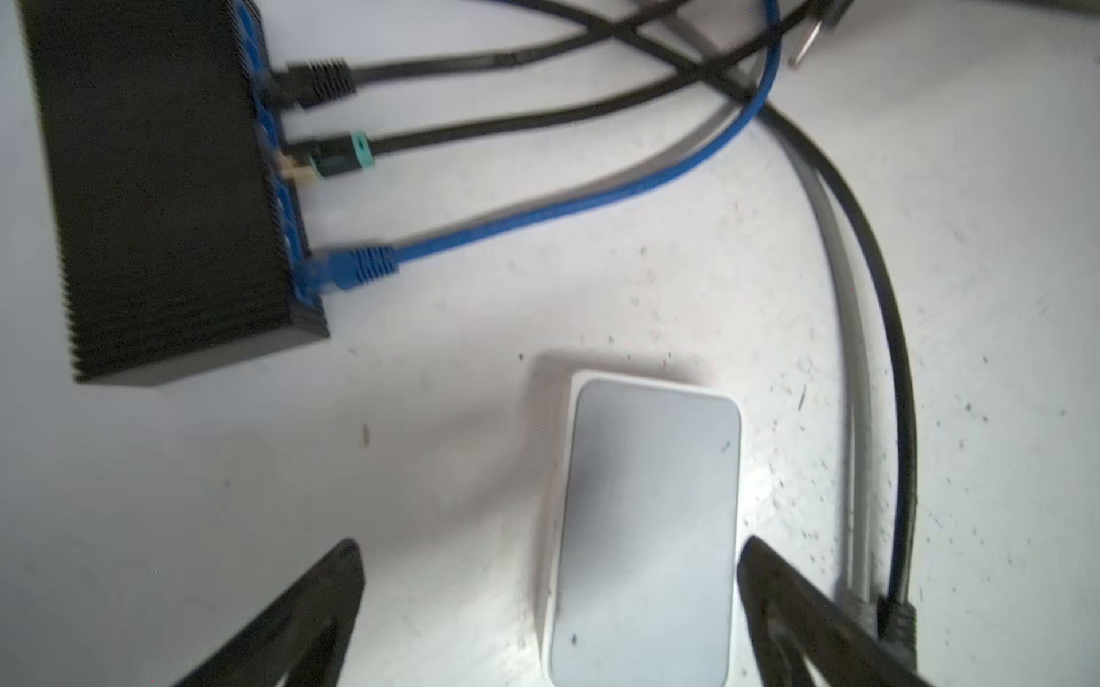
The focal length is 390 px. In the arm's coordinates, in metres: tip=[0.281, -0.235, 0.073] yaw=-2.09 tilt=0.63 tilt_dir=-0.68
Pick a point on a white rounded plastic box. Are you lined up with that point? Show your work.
White rounded plastic box: pixel (646, 522)
Spot straight below the gripper: (525, 496)
Offset right in the image ≈ 0.042 m
Offset up in the image ≈ -0.006 m
Image right, in the arm's axes = (cos(yaw), sin(yaw)) = (cos(-2.09), sin(-2.09)) = (-0.496, -0.868)
Image up, in the arm's axes = (-sin(yaw), cos(yaw)) = (0.868, -0.496)
Move = offset right × image right + offset up × image up = 0.042 × (-0.496, -0.868) + (-0.006) × (0.868, -0.496) = (-0.026, -0.033) m
Goal = tip + move = (0.281, -0.235) + (-0.026, -0.033) = (0.255, -0.268) m
Length of the move = √((-0.026)² + (-0.033)²) = 0.042 m
Lined up (within 0.02 m)? 0.042 ≥ 0.02, so no
